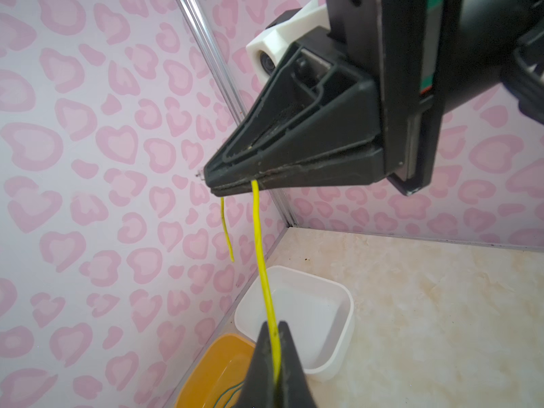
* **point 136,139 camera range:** 47.8 cm
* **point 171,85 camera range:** 52.9 cm
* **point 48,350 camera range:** 38.1 cm
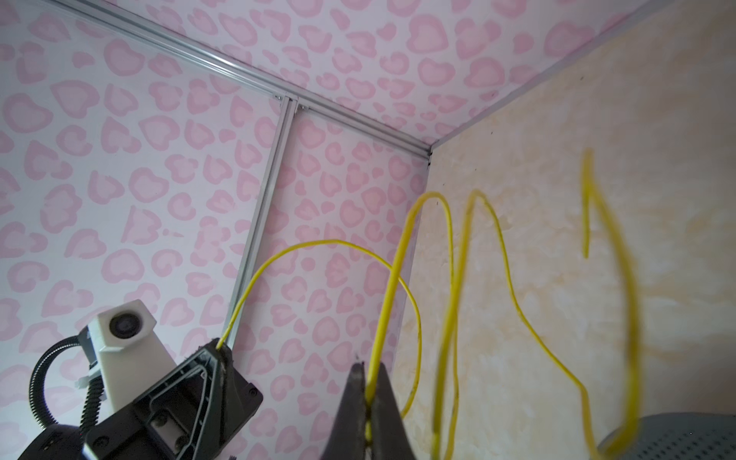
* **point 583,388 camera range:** 26.9 cm
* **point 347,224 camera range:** 70.5 cm
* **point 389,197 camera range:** 74.8 cm
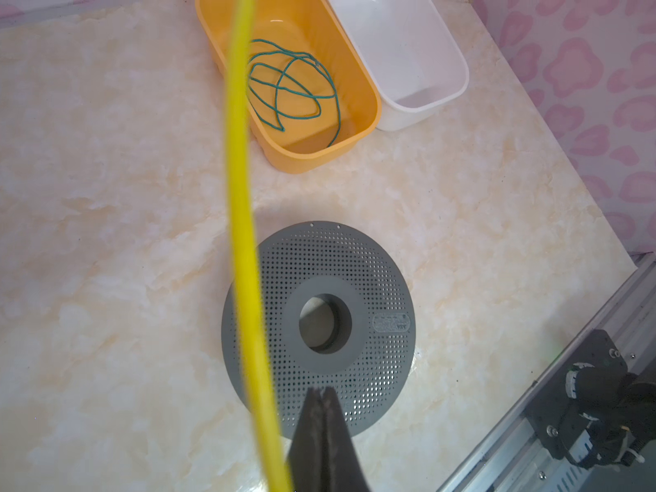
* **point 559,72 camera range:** 53.8 cm
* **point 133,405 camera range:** 27.3 cm
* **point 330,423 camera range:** 7.4 cm
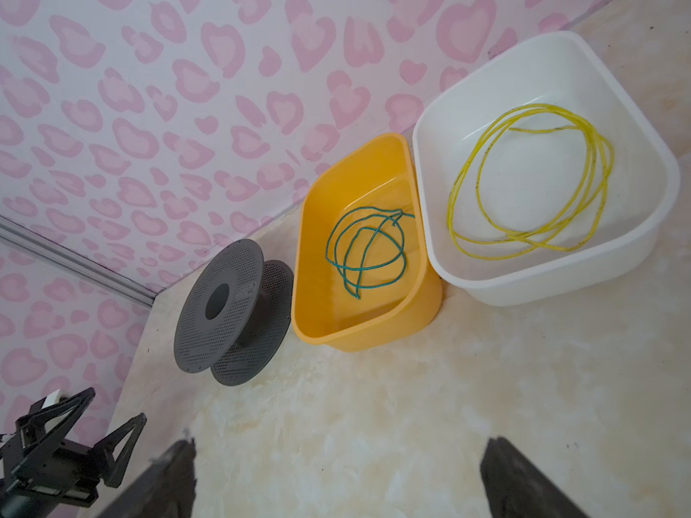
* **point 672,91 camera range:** 30.0 cm
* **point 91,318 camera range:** 78.5 cm
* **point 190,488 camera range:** 8.9 cm
